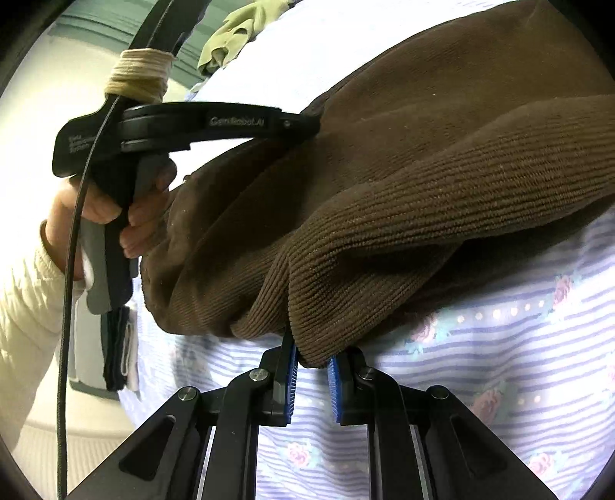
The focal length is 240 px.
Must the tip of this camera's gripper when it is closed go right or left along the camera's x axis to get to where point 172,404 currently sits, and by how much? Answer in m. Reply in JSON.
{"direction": "left", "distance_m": 0.045}

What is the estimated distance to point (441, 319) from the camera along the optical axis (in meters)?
0.097

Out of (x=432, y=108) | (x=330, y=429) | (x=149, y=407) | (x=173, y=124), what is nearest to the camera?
(x=173, y=124)

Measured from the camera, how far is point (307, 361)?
9.6 cm

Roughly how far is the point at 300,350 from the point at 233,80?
54.5cm

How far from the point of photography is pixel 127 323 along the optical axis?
47.0 cm

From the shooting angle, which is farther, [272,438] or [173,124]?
[272,438]

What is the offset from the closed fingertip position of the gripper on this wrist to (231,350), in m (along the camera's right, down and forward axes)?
(-0.067, 0.036, 0.055)

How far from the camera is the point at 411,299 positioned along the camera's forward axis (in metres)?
0.107

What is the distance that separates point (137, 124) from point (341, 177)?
0.098 meters

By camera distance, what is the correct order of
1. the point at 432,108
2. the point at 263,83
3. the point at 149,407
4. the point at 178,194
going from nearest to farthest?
1. the point at 432,108
2. the point at 178,194
3. the point at 263,83
4. the point at 149,407

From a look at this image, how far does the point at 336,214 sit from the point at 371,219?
0.012m

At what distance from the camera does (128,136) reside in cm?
6.2

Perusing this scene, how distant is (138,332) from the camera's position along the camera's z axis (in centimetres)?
44.0

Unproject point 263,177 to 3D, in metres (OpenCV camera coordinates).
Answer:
(-0.029, -0.055, 0.141)

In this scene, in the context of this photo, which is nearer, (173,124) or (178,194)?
(173,124)

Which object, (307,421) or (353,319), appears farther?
(307,421)

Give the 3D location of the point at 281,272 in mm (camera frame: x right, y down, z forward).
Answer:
(-11, 3, 92)

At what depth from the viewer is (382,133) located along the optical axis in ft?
0.339

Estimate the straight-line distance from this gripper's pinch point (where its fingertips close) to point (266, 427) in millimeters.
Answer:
92

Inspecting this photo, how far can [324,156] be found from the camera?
0.407 ft

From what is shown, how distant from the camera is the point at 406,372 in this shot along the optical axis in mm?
100

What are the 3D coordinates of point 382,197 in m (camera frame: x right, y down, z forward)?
(0.022, -0.020, 0.068)

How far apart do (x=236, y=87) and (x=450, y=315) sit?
1.580 feet

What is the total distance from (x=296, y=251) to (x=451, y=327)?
78 mm

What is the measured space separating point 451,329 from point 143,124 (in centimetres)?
15.6

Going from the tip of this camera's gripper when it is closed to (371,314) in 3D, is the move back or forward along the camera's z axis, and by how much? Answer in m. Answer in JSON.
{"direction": "back", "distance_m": 0.043}
